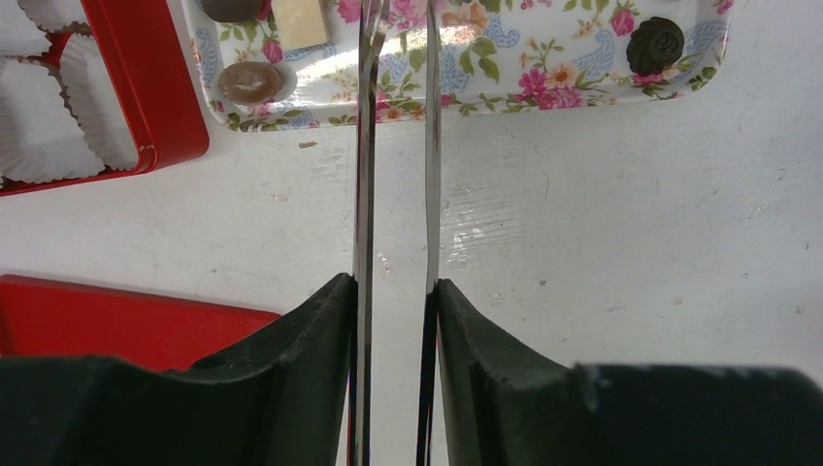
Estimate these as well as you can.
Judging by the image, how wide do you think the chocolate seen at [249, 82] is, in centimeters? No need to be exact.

2 cm.

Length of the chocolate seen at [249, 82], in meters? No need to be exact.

0.04 m.

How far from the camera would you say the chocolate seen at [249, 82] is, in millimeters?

244 mm.

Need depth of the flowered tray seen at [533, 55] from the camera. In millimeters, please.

242 mm.

